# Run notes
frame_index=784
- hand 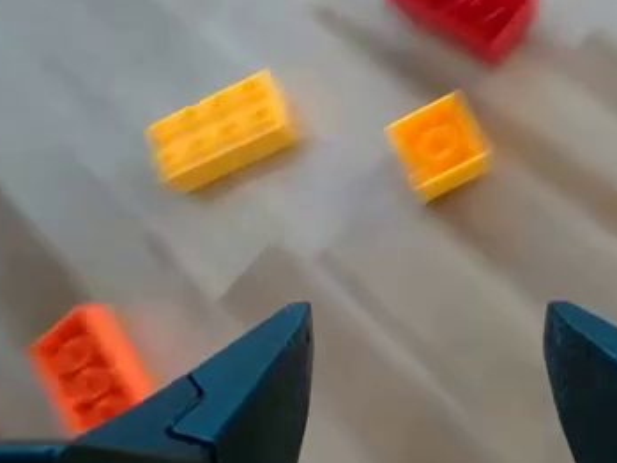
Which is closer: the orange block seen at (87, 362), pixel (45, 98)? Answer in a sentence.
Depth-wise, of the orange block seen at (87, 362) and pixel (45, 98), the nearer is the orange block seen at (87, 362).
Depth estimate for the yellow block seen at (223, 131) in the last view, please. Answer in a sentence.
The image puts the yellow block seen at (223, 131) in the last view at a depth of 0.270 m.
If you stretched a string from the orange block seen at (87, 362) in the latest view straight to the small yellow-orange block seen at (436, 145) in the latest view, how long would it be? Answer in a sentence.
The straight-line distance between the orange block seen at (87, 362) in the latest view and the small yellow-orange block seen at (436, 145) in the latest view is 0.176 m.
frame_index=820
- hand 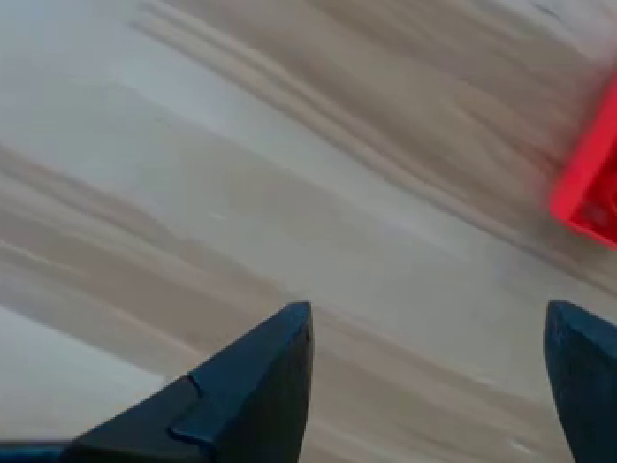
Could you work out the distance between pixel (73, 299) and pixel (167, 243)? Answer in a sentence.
distance from pixel (73, 299) to pixel (167, 243) is roughly 0.039 m
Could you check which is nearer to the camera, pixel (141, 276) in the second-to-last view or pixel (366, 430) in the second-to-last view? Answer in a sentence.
Comparing pixel (141, 276) in the second-to-last view and pixel (366, 430) in the second-to-last view, the smaller distance from the camera belongs to pixel (366, 430) in the second-to-last view.
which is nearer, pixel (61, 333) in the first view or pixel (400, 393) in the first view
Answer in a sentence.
Measured from the camera, the closer of pixel (61, 333) in the first view and pixel (400, 393) in the first view is pixel (400, 393) in the first view.
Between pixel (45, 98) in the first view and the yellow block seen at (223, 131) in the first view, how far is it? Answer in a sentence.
The 3D distance between the yellow block seen at (223, 131) in the first view and pixel (45, 98) in the first view comes to 0.128 m.
